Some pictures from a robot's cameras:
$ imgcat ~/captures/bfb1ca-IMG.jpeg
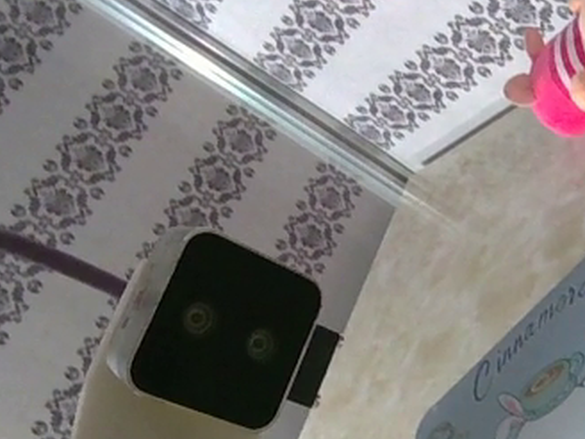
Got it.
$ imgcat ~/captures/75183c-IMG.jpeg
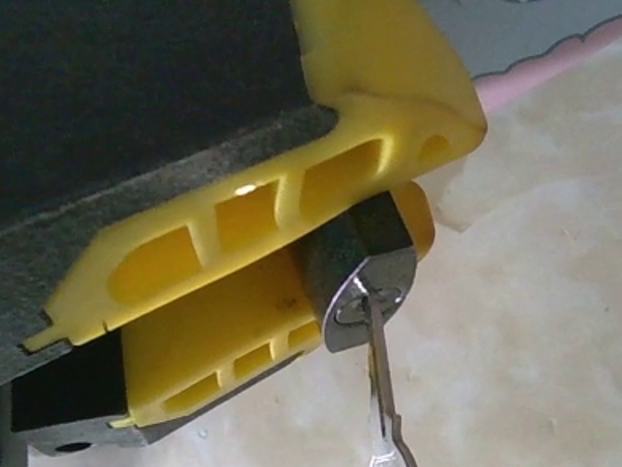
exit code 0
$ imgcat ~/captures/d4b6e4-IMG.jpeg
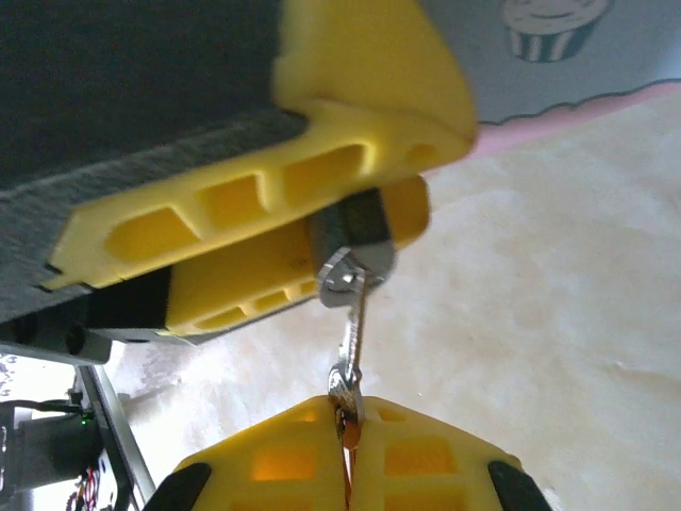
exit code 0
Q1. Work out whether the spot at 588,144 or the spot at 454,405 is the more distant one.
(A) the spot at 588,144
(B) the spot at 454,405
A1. B

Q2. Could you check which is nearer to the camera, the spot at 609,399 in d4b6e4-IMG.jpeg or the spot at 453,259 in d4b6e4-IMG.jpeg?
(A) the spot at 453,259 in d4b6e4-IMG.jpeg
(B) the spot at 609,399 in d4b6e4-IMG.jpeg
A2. B

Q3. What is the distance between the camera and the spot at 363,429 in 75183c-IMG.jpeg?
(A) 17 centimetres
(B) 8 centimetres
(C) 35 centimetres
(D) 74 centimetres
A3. A

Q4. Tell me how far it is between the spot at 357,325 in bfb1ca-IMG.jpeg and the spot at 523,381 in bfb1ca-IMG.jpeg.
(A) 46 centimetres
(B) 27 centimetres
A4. A

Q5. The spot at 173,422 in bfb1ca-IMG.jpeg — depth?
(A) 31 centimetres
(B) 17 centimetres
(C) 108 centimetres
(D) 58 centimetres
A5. B

